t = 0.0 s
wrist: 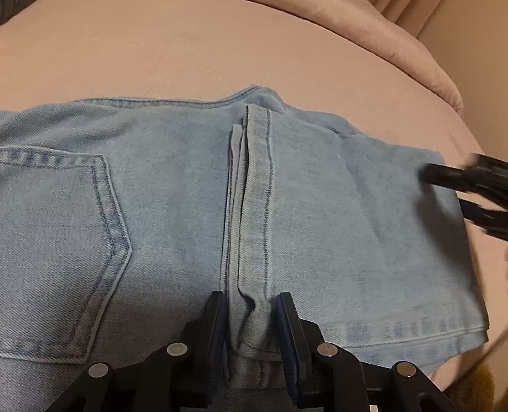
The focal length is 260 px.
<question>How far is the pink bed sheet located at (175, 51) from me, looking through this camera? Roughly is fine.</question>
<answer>It's 0.20 m away.</answer>
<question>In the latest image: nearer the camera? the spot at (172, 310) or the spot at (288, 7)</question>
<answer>The closer one is the spot at (172, 310).</answer>
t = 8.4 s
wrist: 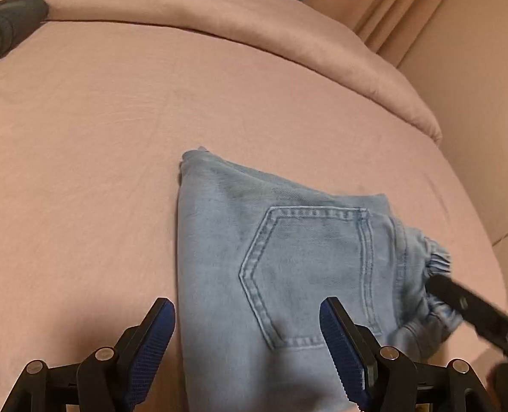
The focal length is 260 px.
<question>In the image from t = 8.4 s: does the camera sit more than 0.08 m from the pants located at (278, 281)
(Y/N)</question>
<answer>Y</answer>
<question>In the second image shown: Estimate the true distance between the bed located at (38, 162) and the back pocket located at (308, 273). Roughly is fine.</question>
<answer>About 0.25 m apart.</answer>
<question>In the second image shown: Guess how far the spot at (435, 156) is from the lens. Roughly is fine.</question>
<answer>Looks like 0.59 m.</answer>
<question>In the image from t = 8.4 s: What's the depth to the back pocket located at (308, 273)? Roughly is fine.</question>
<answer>Roughly 0.18 m.</answer>
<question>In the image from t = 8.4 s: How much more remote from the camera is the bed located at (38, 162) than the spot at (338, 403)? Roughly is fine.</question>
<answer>Looks like 0.04 m.</answer>
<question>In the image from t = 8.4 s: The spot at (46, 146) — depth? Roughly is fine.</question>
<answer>0.19 m from the camera.</answer>
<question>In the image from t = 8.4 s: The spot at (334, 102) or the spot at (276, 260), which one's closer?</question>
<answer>The spot at (276, 260) is in front.</answer>
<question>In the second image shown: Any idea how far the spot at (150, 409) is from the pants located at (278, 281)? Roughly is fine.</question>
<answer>Somewhere around 0.12 m.</answer>
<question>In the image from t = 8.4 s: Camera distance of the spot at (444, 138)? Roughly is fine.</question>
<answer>It's 0.99 m away.</answer>
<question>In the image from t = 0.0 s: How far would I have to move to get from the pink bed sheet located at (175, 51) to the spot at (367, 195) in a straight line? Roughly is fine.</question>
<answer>Looks like 0.20 m.</answer>
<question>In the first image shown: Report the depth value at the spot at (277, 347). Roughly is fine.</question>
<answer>The depth is 0.10 m.</answer>
